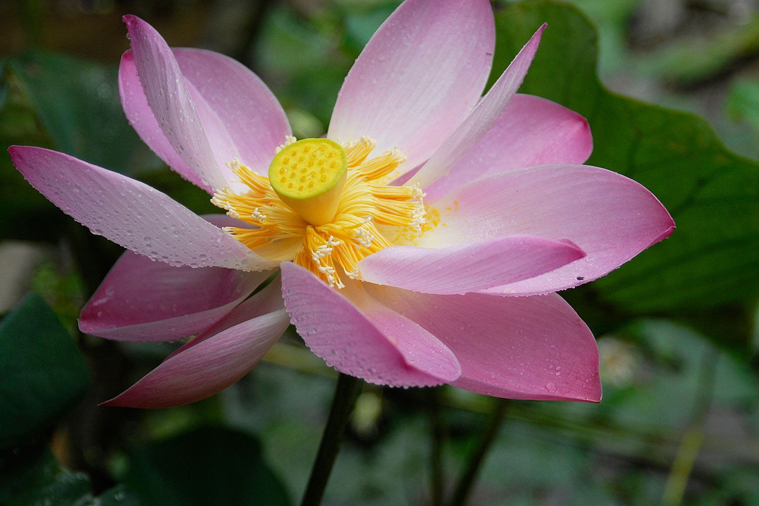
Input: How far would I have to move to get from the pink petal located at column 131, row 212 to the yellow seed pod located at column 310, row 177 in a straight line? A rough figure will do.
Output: ~0.06 meters
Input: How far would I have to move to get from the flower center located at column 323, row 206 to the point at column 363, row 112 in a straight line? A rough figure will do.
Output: ~0.05 meters
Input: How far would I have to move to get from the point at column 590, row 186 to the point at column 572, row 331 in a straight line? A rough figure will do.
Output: ~0.05 meters
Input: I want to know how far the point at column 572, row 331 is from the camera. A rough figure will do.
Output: ~0.23 meters
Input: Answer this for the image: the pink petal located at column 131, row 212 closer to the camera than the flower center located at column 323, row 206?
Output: yes
